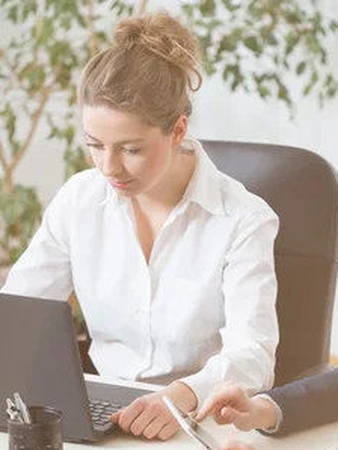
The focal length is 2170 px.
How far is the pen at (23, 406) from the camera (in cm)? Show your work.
Edge pixels: (16, 392), (29, 424)
Physical span across the line of sight: about 5.2 cm
Span in pixels = sqrt((29 - 16)^2 + (424 - 392)^2) = 35 px
Depth = focal length * physical span / span in pixels = 2170 * 5.2 / 35 = 322.4 cm
